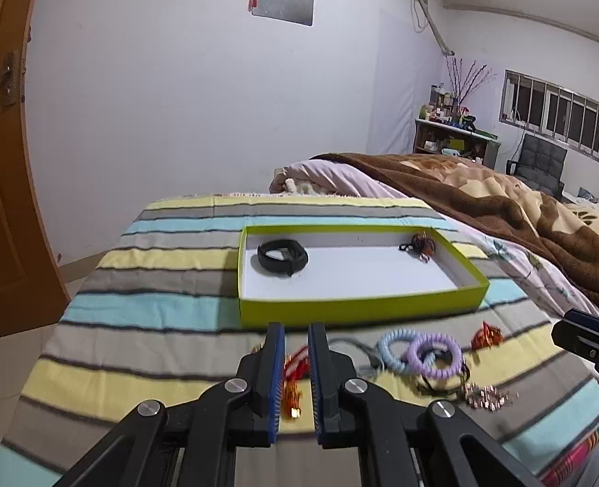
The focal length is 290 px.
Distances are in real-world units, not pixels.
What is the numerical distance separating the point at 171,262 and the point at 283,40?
1.447m

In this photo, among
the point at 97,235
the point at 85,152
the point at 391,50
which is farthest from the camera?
the point at 391,50

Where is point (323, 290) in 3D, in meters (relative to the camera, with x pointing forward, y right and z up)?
(0.307, 0.026, -0.051)

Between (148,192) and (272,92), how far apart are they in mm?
816

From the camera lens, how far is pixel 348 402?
0.071 metres

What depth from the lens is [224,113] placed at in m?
1.266

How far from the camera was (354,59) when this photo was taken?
5.161 ft

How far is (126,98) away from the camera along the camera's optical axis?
94.2cm

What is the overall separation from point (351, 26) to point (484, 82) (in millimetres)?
1515

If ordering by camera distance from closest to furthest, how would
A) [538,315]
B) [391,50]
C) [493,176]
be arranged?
[538,315], [493,176], [391,50]

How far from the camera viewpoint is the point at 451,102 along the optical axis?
2.247 metres

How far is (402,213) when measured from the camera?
1.716 feet

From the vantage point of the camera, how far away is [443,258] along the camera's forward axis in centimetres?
37.2

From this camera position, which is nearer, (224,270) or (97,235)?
(224,270)

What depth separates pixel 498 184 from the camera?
82.9 cm

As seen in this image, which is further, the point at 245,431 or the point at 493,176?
the point at 493,176

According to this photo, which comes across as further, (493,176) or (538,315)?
(493,176)

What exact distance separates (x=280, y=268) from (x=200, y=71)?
1215 millimetres

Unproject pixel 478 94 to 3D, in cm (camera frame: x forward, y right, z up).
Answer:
(204.8, 170.2, 144.3)

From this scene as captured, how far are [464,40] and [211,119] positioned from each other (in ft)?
8.532

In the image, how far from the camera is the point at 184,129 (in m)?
1.180

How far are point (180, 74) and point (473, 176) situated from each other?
1288mm

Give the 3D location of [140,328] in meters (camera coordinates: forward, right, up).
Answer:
(0.232, -0.151, -0.080)
